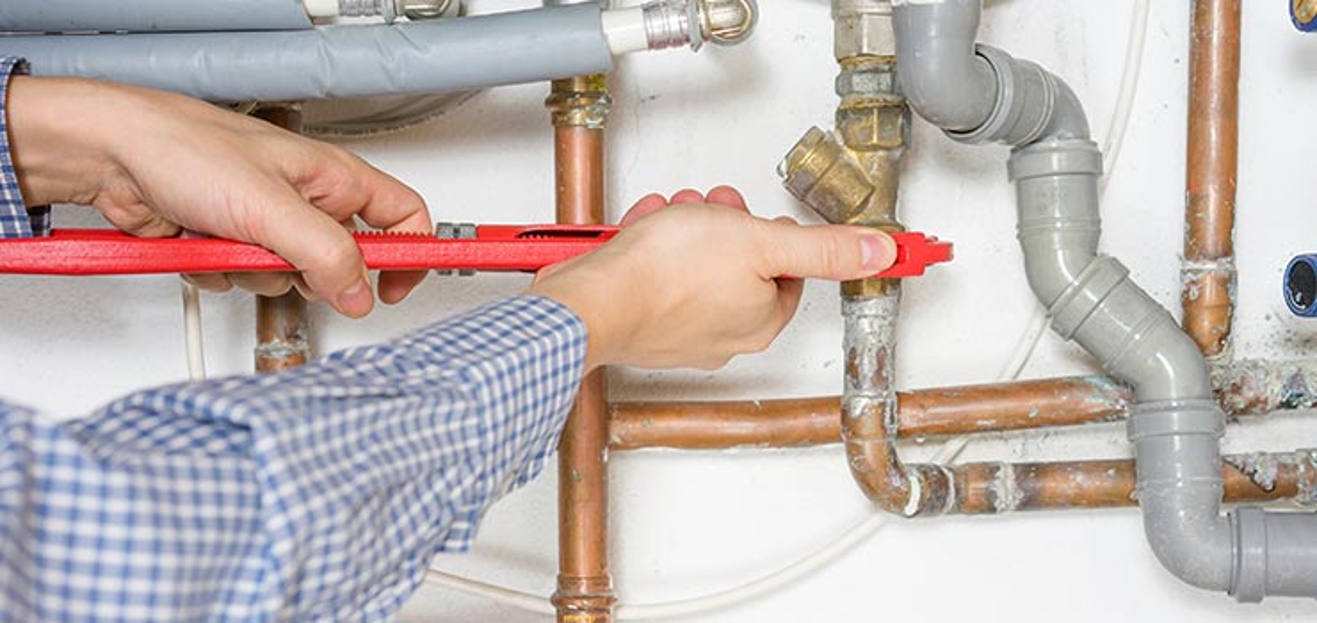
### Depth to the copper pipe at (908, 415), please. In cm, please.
94.2 centimetres.

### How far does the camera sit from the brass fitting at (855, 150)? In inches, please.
35.7 inches.

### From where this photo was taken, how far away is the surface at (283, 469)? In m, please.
0.630 metres.

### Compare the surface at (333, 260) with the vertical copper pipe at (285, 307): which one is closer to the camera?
The surface at (333, 260).

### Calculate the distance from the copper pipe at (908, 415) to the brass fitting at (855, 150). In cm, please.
13.2 centimetres.

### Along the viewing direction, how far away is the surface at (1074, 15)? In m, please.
0.965 metres.

